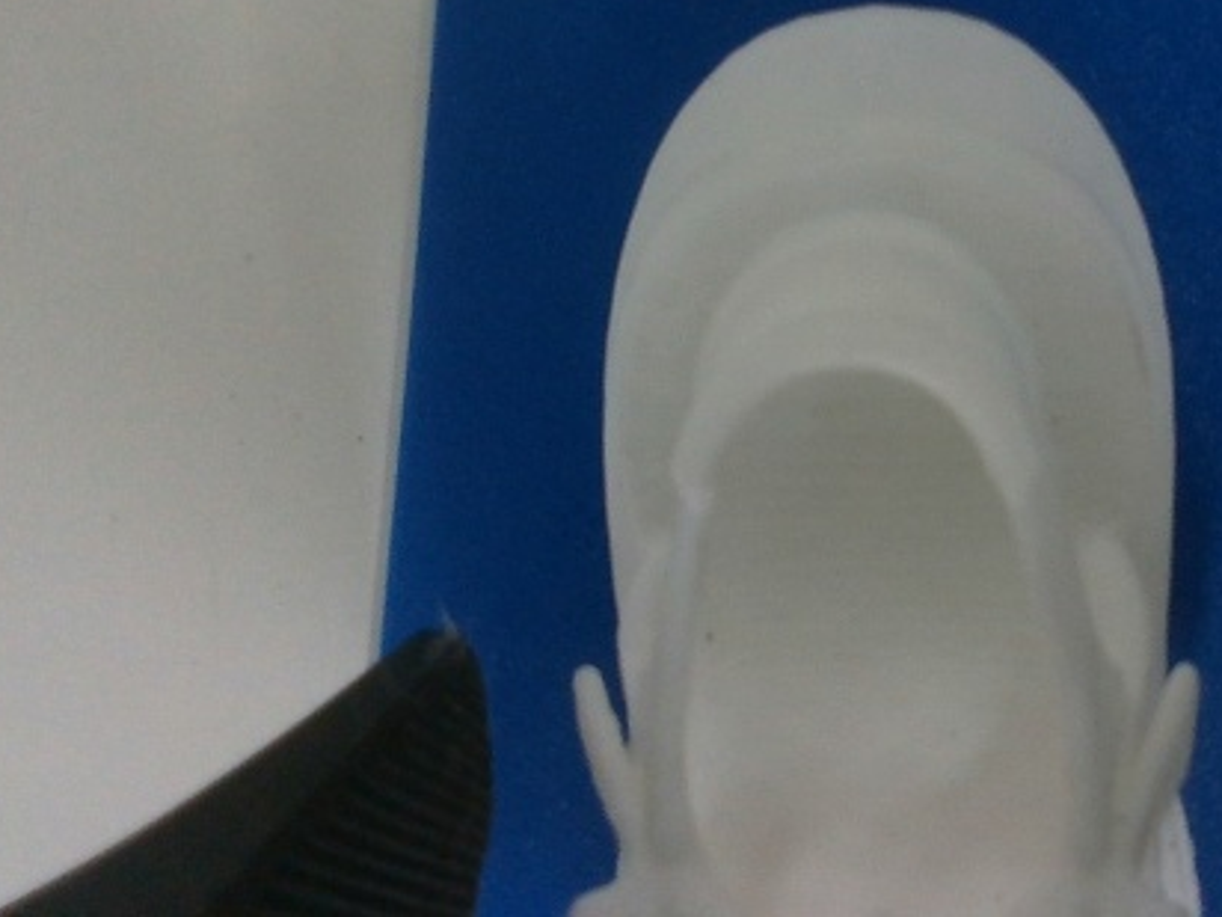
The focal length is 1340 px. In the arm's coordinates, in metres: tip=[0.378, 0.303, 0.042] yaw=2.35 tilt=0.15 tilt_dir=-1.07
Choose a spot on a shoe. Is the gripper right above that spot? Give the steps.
Shoe: at (888, 422)
Where the gripper would land: (914, 585)
Gap right in the picture ≈ -0.004 m
Gap up in the picture ≈ 0.019 m
Picture right, in the arm's axes = (cos(yaw), sin(yaw)) = (cos(2.35), sin(2.35)) = (-0.703, 0.711)
Picture up, in the arm's axes = (-sin(yaw), cos(yaw)) = (-0.711, -0.703)
Move = gap right × picture right + gap up × picture up = -0.004 × (-0.703, 0.711) + 0.019 × (-0.711, -0.703) = (-0.011, -0.016) m
Goal = tip + move = (0.378, 0.303) + (-0.011, -0.016) = (0.367, 0.287) m
Distance to move = √((-0.011)² + (-0.016)²) = 0.019 m
Lined up (within 0.02 m)? 0.019 < 0.02, so yes
